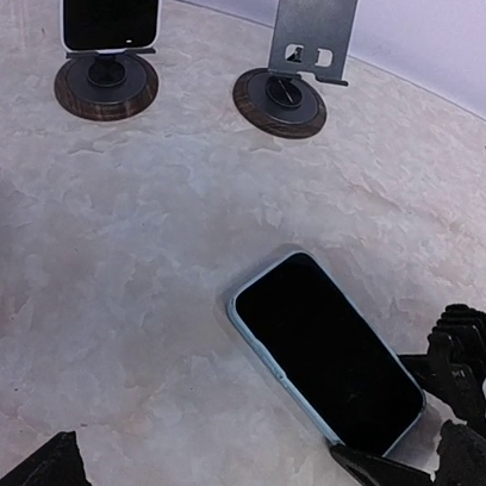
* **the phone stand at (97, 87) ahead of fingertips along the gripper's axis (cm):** 28.7
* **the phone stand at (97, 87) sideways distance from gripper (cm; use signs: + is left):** +13.4
